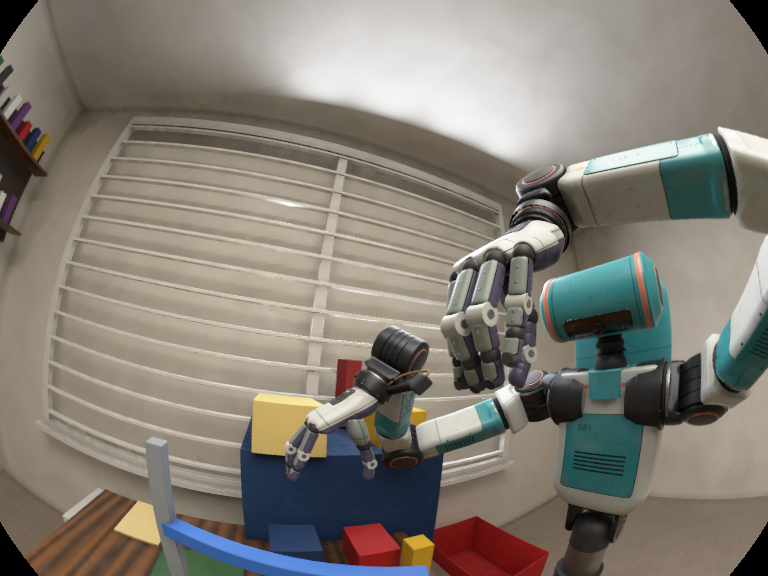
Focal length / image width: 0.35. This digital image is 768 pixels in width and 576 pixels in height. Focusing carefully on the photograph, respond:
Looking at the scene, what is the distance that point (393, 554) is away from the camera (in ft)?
1.297

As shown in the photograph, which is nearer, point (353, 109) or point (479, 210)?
point (353, 109)

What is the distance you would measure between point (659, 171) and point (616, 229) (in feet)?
9.326

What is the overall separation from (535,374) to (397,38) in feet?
4.823

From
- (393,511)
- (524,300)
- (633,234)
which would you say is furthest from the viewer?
(633,234)

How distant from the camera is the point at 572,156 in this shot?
146.2 centimetres

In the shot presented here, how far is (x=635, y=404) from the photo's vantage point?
27.2 cm

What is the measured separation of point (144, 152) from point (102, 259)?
27.78 inches

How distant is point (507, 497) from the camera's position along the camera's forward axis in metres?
1.441

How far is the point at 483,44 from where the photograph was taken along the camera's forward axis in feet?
2.862

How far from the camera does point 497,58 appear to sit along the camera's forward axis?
933 mm

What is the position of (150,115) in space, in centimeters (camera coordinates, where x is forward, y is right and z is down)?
(108.4, -159.7, -117.9)

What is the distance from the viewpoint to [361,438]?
33.4 centimetres

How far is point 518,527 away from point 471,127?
2.848 m

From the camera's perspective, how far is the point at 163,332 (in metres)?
0.959

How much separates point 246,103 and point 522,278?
1.851 meters

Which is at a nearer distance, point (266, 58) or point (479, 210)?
point (266, 58)

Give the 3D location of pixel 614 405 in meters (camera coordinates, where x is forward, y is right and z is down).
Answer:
(0.320, 0.403, 0.205)

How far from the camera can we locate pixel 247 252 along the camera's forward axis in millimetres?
1215

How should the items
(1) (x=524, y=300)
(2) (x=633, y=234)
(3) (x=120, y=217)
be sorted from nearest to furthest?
(1) (x=524, y=300) < (3) (x=120, y=217) < (2) (x=633, y=234)

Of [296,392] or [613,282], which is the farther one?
[296,392]

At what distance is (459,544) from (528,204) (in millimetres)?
1940

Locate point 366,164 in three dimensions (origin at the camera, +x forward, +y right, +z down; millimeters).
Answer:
(1465, -102, -719)
